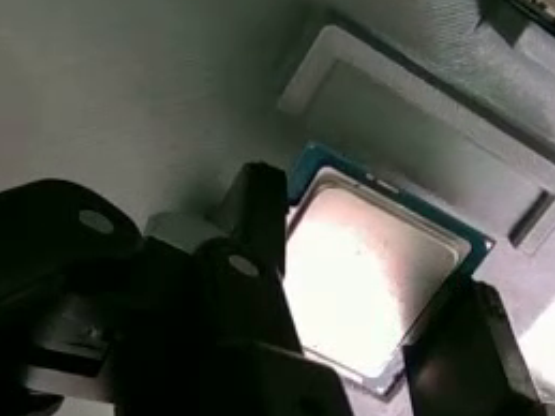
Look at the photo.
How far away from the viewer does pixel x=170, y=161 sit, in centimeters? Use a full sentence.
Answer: Pixel x=170, y=161 is at a depth of 17 centimeters.
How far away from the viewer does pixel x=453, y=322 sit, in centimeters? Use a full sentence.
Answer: Pixel x=453, y=322 is at a depth of 15 centimeters.
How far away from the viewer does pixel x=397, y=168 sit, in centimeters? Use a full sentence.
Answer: Pixel x=397, y=168 is at a depth of 16 centimeters.
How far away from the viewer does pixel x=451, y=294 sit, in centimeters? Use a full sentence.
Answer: Pixel x=451, y=294 is at a depth of 15 centimeters.
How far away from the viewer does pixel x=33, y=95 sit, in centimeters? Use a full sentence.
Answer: Pixel x=33, y=95 is at a depth of 17 centimeters.
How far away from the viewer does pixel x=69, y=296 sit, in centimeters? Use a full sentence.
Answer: Pixel x=69, y=296 is at a depth of 11 centimeters.
